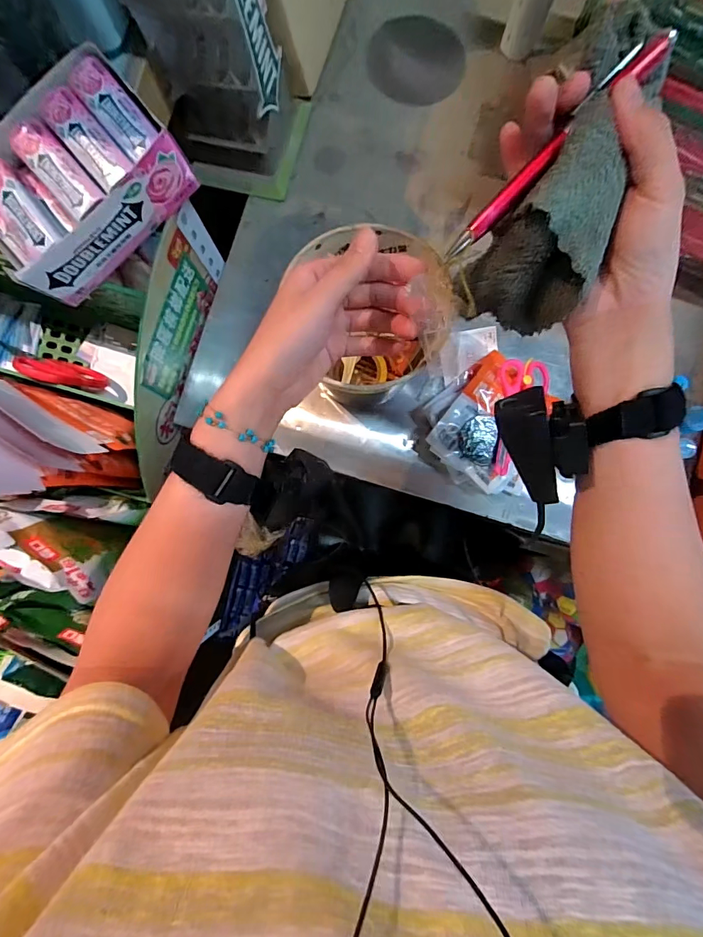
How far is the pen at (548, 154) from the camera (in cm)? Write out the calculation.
Edge pixels: (445, 256), (675, 30)
Actual size parallel to the image plane ≈ 16.9 cm
Size in the image = √((675 − 445)² + (256 − 30)²) = 322 px
Focal length ≈ 430 px
Distance from the camera = focal length × actual size ÷ size in the image = 430 × 16.9 ÷ 322 = 22.6 cm
